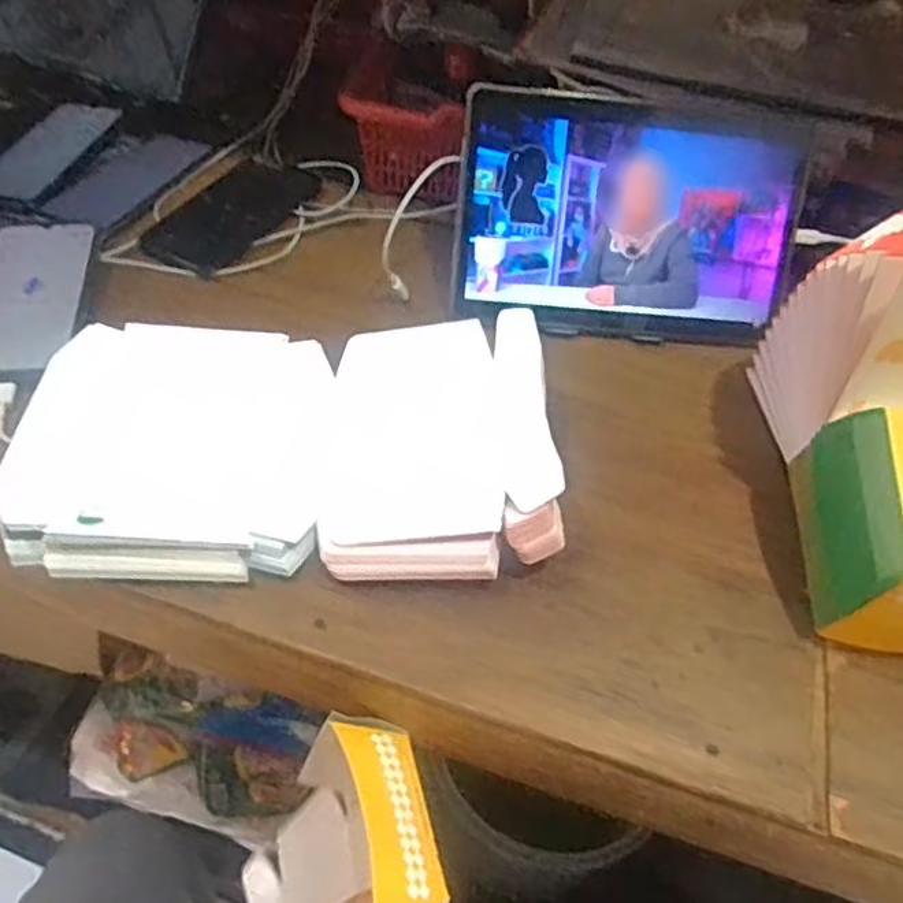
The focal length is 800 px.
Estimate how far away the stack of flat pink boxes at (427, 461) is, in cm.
50.3
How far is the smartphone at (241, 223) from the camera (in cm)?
68.8
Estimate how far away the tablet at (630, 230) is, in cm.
60.3
